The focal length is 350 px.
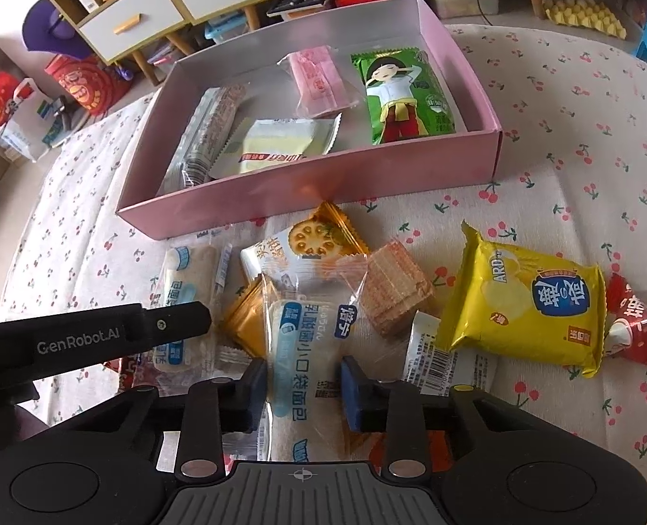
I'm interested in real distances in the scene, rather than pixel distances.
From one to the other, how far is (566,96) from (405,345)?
242 millimetres

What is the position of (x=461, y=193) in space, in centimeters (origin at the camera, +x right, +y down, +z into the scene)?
(8.5, -4.3, 20.4)

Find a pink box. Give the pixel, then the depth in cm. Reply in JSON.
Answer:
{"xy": [303, 189], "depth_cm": 21.0}

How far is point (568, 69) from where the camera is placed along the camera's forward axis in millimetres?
226

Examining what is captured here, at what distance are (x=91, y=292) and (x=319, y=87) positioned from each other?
0.25m

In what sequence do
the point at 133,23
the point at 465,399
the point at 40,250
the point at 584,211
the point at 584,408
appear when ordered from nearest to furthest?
the point at 465,399 → the point at 584,408 → the point at 584,211 → the point at 40,250 → the point at 133,23

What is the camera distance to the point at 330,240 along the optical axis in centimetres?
19.9

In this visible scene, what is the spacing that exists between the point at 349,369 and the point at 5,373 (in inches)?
4.22

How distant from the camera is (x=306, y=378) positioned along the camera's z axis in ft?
0.39

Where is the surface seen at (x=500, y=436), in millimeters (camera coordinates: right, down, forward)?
(37, 36, 61)

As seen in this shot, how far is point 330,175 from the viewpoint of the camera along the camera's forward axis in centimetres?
19.9

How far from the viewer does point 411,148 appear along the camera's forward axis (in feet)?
0.58

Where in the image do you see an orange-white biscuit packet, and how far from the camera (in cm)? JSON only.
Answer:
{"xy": [303, 247], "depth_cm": 20.1}

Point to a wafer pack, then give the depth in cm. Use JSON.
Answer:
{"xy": [393, 289], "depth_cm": 17.0}

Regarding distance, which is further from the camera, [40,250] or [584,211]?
[40,250]

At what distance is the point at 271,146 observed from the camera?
0.782ft

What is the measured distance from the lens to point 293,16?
34.22 inches

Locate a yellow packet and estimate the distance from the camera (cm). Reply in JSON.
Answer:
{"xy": [536, 303], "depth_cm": 14.1}

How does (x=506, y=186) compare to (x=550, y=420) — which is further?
(x=506, y=186)

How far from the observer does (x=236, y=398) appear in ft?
0.29

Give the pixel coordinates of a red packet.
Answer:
(640, 326)

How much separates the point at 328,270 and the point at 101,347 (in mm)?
122
